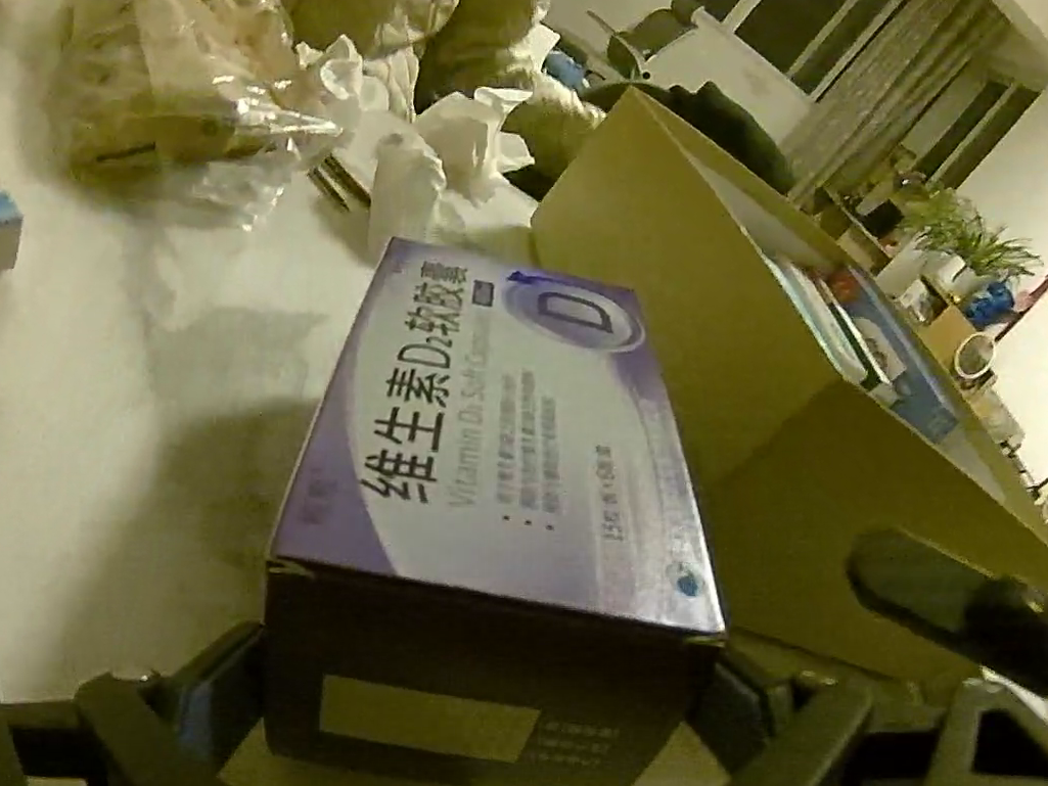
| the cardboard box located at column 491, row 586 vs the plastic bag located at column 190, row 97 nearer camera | the cardboard box |
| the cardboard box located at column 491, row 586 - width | 7.4cm |
